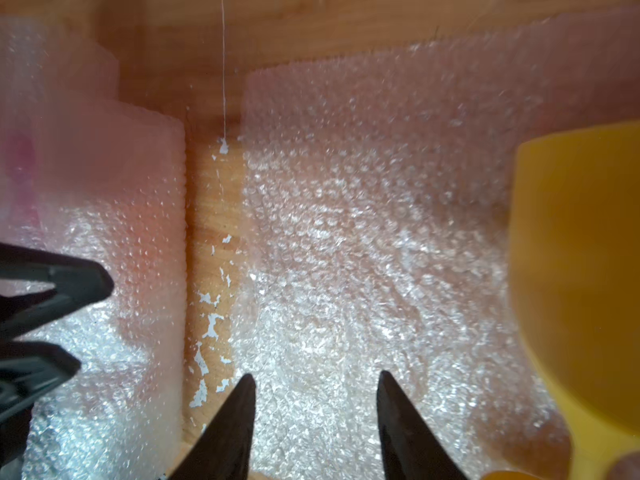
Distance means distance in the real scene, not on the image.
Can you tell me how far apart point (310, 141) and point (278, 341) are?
0.502ft

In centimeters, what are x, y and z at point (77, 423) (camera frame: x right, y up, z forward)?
(-18.7, -13.1, 20.8)

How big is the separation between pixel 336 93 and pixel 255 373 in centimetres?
22.4

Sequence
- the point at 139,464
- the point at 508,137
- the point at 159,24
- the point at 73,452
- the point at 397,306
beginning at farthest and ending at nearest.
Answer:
1. the point at 159,24
2. the point at 139,464
3. the point at 73,452
4. the point at 397,306
5. the point at 508,137

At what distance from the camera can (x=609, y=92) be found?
0.424 feet

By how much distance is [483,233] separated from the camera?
0.157 metres

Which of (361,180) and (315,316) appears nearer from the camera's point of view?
(361,180)

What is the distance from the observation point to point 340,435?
208mm

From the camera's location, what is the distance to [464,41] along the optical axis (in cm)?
15.3

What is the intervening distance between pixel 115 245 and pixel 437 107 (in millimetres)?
246

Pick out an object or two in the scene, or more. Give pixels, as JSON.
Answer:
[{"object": "bowl", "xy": [615, 283]}]

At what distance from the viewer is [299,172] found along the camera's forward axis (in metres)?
0.207

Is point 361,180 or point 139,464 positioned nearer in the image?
point 361,180

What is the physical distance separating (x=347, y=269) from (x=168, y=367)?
18.5 centimetres

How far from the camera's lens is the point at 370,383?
0.194 metres

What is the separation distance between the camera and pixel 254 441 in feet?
0.809

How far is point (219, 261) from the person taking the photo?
0.251 metres

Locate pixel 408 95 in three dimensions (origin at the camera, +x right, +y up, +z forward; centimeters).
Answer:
(5.5, 8.5, 16.8)
